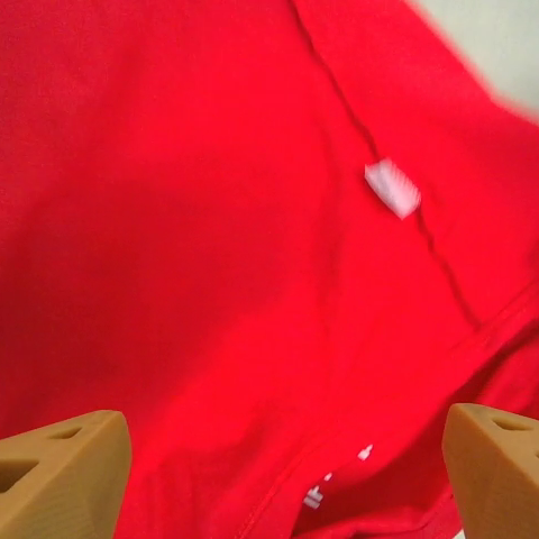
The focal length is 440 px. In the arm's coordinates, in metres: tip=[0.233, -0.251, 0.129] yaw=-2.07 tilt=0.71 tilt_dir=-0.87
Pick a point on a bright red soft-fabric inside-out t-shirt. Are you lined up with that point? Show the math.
Bright red soft-fabric inside-out t-shirt: pixel (163, 244)
Going straight down, the gripper lands at: (209, 388)
Error right in the picture ≈ -0.024 m
Error up in the picture ≈ 0.067 m
Picture right, in the arm's axes = (cos(yaw), sin(yaw)) = (cos(-2.07), sin(-2.07)) = (-0.479, -0.878)
Picture up, in the arm's axes = (-sin(yaw), cos(yaw)) = (0.878, -0.479)
Move = error right × picture right + error up × picture up = -0.024 × (-0.479, -0.878) + 0.067 × (0.878, -0.479) = (0.070, -0.011) m
New position = tip + move = (0.233, -0.251) + (0.070, -0.011) = (0.303, -0.262) m
Distance to move = √(0.070² + (-0.011)²) = 0.071 m
Lined up (within 0.02 m)? 0.071 ≥ 0.02, so no
